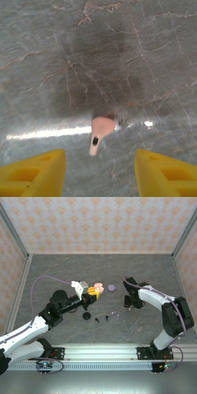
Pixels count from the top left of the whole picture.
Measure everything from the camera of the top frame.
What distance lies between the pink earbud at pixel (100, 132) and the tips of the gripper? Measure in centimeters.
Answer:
2.1
